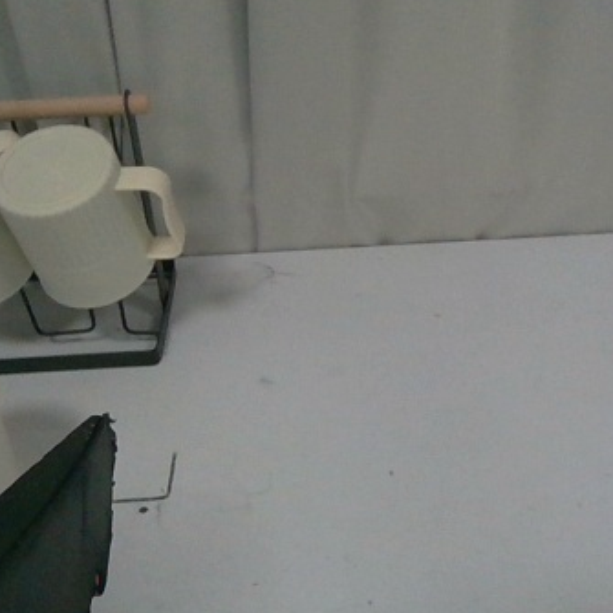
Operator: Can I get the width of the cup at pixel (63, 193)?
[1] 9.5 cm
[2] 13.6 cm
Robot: 1
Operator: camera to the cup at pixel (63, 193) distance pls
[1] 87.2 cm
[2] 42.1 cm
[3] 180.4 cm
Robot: 2
